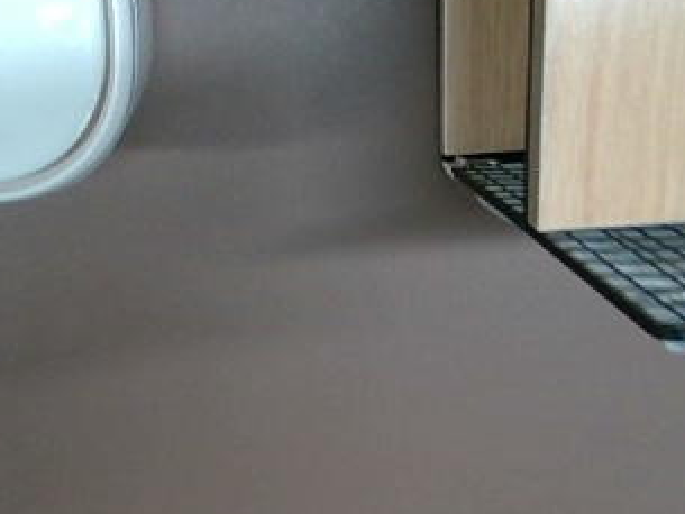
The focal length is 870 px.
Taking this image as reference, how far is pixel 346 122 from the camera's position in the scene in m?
0.447

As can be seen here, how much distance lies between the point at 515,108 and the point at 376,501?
0.775ft

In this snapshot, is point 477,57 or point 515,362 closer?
point 477,57

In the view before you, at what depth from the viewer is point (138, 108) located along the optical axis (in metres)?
0.434

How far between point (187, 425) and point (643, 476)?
272 mm

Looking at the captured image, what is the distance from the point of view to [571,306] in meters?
0.488

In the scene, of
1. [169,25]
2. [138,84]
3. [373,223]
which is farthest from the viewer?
[373,223]

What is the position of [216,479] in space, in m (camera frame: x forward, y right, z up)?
(0.492, -0.073, -0.130)

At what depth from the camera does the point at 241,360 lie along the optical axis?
0.475 m

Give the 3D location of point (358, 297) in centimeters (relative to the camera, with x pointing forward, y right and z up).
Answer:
(47.3, 0.8, -2.2)

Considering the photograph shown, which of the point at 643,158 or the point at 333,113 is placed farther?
the point at 333,113

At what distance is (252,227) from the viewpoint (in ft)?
1.498

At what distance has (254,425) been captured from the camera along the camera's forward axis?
486 mm

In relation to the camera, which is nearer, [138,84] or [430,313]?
[138,84]

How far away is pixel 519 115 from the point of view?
439mm

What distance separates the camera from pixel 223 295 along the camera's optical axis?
46.4 centimetres

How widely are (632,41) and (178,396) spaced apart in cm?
30.1

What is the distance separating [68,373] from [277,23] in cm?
21.7

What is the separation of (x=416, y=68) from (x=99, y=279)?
0.196 meters

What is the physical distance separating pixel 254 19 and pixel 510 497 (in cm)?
30.9

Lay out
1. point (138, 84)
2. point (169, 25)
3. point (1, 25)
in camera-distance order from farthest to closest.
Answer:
point (169, 25)
point (138, 84)
point (1, 25)

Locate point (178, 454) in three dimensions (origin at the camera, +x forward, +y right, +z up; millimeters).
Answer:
(486, -95, -114)

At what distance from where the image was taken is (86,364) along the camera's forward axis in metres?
0.466
